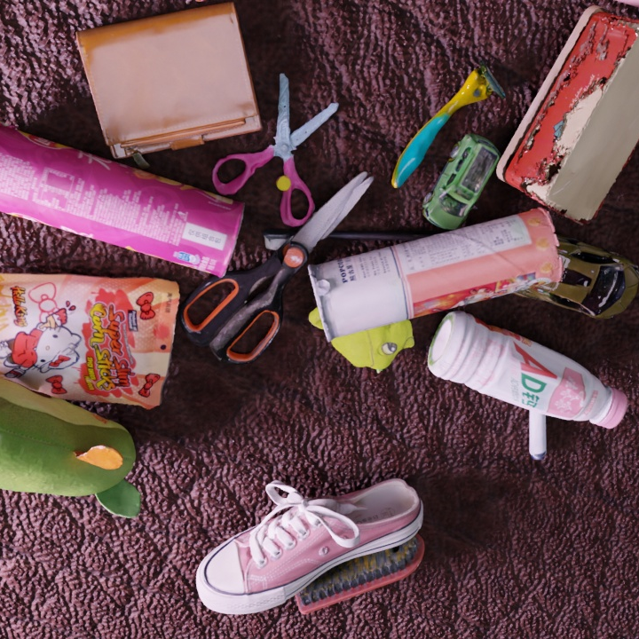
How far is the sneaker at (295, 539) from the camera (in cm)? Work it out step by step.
Edge pixels: (198, 596), (414, 489)
Physical span across the line of sight ≈ 24.0 cm
Apparent span = sqrt((414 - 198)^2 + (596 - 489)^2) = 241 px
Focal length ≈ 810 px
Distance from the camera = focal length * physical span / apparent span = 810 * 24.0 / 241 = 80.7 cm
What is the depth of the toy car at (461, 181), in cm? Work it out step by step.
Edge pixels: (487, 139), (434, 225)
Physical span across the line of sight ≈ 9.3 cm
Apparent span = sqrt((487 - 434)^2 + (225 - 139)^2) = 101 px
Distance from the camera = focal length * physical span / apparent span = 810 * 9.3 / 101 = 74.6 cm
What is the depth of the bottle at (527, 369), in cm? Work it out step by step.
Edge pixels: (434, 338), (625, 413)
Physical span across the line of sight ≈ 20.1 cm
Apparent span = sqrt((625 - 434)^2 + (413 - 338)^2) = 205 px
Distance from the camera = focal length * physical span / apparent span = 810 * 20.1 / 205 = 79.4 cm
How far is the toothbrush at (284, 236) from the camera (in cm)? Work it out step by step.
Edge pixels: (262, 235), (428, 235)
Physical span across the line of sight ≈ 15.5 cm
Apparent span = 428 - 262 = 166 px
Distance from the camera = focal length * physical span / apparent span = 810 * 15.5 / 166 = 75.6 cm
